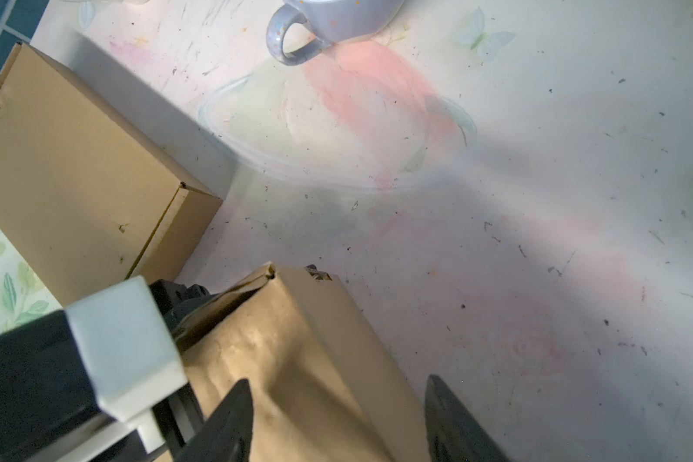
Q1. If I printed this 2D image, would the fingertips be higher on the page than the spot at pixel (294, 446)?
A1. yes

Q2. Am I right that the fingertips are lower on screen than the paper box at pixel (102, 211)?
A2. yes

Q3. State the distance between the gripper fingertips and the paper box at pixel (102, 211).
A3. about 11.1 in

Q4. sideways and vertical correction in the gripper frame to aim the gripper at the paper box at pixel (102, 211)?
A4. left by 8.3 in, down by 0.9 in

